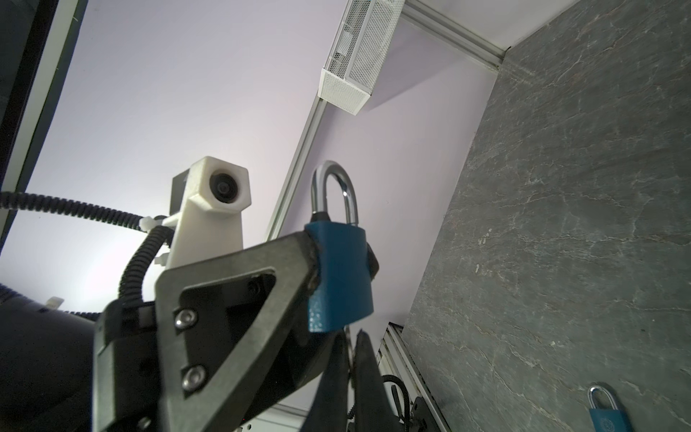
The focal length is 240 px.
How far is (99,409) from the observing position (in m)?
0.09

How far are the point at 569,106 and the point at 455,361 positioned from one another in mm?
422

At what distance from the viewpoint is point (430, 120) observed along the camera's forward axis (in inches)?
25.50

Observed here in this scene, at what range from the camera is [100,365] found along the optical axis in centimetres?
9.6

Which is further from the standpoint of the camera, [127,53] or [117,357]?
[127,53]

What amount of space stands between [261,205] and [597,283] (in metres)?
0.60

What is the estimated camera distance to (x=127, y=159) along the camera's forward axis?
562mm

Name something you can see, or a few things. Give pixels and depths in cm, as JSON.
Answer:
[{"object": "padlock", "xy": [340, 273], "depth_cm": 8.9}, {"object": "key", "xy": [348, 331], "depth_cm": 9.1}]

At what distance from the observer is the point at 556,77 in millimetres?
414

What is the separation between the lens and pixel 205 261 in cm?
10.0

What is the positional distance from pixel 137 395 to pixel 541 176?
1.591ft

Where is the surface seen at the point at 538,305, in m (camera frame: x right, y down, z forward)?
(0.244, 0.119, 0.314)

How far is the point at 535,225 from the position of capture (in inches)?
14.09

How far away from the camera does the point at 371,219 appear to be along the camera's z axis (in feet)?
2.12

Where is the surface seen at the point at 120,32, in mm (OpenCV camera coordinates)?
(-515, -369, 544)

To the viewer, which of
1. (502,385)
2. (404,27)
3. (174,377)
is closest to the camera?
(174,377)

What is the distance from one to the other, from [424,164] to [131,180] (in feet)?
2.36
